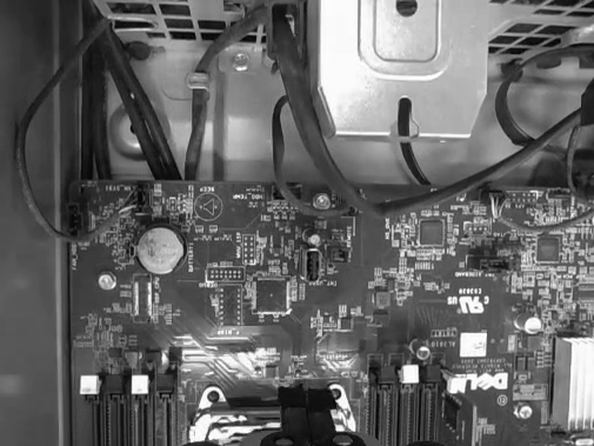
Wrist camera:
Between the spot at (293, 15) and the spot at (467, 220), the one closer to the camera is the spot at (293, 15).
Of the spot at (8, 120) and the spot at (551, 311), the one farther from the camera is the spot at (551, 311).
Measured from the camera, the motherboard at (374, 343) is 22.0 cm away.
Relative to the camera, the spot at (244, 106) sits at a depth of 22.3 cm.
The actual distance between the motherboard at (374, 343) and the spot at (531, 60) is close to 14.6 cm.
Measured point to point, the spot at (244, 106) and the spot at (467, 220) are 11.9 cm apart.
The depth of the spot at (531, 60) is 21.1 cm.
